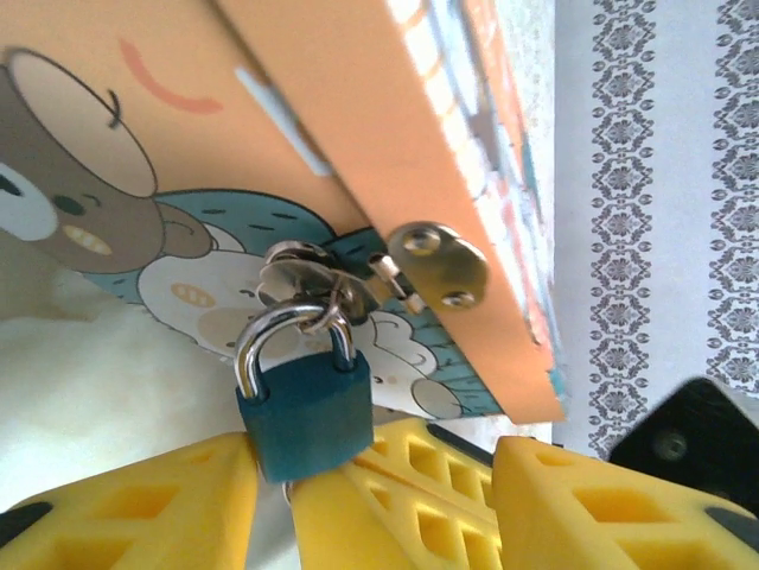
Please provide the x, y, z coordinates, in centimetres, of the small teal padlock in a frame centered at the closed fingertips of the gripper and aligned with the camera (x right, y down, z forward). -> (-1.3, -1.3, -1.1)
